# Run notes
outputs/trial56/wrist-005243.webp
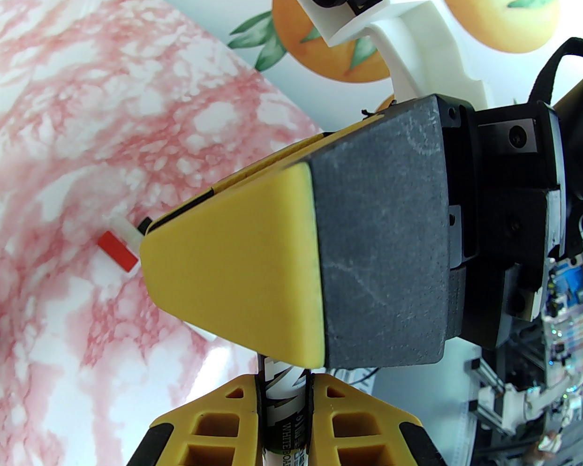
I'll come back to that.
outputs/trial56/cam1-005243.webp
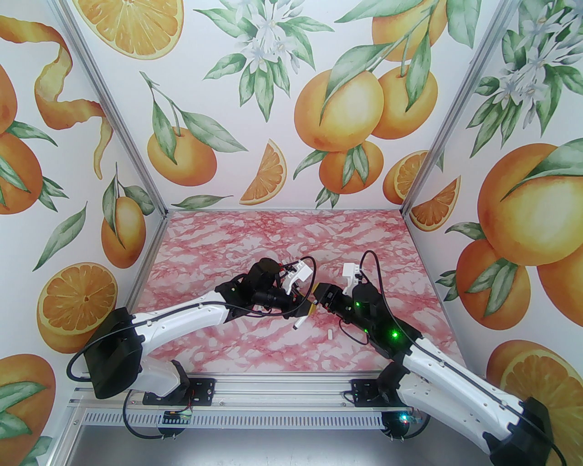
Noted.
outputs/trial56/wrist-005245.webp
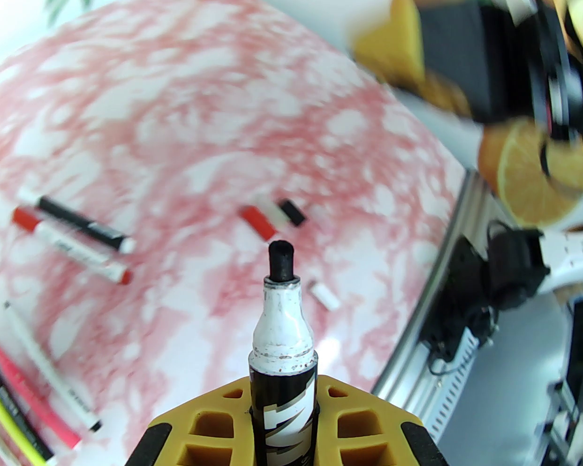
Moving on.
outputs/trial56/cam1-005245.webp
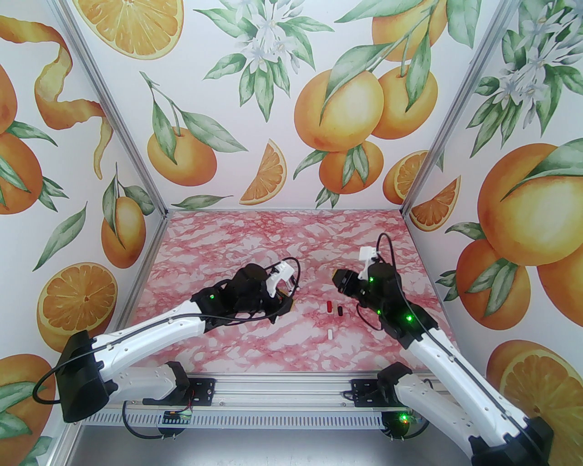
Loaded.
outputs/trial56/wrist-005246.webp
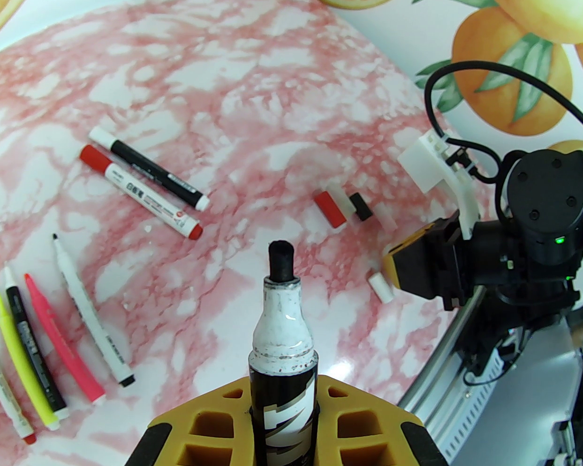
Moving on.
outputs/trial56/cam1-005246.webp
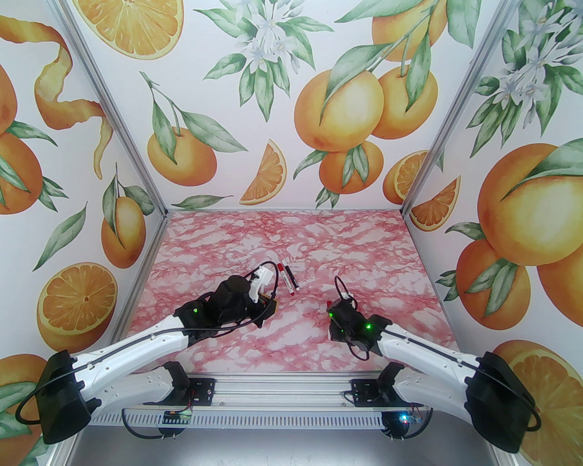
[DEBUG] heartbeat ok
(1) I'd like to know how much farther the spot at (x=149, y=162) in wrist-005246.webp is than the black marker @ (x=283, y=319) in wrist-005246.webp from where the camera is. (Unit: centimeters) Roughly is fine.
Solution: 20 cm.
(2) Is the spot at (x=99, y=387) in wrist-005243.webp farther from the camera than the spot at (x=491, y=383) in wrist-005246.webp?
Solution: No.
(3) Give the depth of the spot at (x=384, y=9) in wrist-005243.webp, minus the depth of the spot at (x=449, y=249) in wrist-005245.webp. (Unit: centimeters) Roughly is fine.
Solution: -35 cm.
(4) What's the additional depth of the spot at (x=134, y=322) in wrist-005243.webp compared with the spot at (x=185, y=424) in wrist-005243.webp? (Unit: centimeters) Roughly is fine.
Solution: 17 cm.
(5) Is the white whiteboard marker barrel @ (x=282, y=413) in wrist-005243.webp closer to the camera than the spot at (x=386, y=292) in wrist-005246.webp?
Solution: Yes.
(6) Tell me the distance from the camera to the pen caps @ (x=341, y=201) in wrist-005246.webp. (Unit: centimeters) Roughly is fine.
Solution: 33 cm.
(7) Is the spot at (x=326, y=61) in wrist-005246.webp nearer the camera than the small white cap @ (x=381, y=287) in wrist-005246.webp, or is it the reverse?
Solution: The small white cap @ (x=381, y=287) in wrist-005246.webp.
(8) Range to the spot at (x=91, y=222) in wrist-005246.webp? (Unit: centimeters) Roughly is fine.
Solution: 23 cm.
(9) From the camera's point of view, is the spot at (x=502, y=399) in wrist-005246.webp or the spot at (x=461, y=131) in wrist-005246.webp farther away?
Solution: The spot at (x=461, y=131) in wrist-005246.webp.
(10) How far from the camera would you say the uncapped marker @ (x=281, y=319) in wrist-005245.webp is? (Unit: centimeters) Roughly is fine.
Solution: 6 cm.
